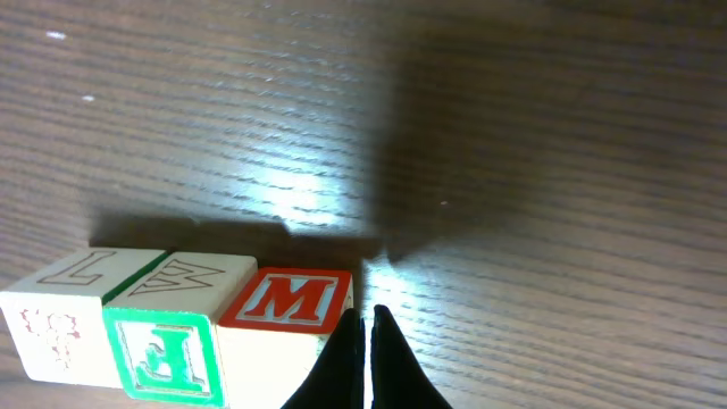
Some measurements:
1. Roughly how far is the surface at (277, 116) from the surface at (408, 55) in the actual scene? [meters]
0.038 m.
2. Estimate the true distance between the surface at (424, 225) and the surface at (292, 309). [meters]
0.043 m.
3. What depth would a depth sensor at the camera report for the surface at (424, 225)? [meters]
0.105 m.
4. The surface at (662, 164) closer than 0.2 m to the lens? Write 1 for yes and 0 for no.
1
